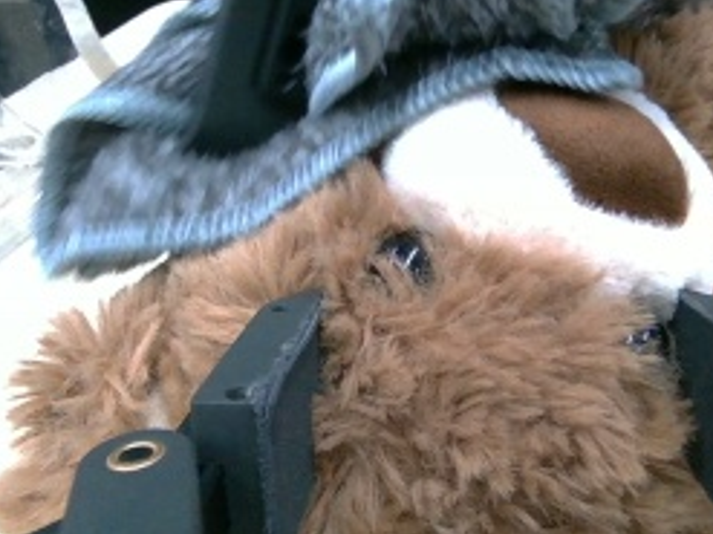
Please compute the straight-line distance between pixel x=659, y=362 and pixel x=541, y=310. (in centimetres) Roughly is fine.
2cm

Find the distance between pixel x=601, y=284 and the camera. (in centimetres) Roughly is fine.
10cm

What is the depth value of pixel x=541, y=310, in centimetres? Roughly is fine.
9cm

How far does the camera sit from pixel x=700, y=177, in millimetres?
114mm

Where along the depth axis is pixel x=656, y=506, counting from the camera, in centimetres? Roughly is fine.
8cm

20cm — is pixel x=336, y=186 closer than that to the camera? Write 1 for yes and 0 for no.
1

